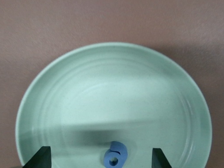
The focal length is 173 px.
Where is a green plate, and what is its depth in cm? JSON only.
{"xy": [58, 85], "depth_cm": 18.0}
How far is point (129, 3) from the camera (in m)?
0.17
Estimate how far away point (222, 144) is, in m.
0.20
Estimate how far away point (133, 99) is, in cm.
18.8
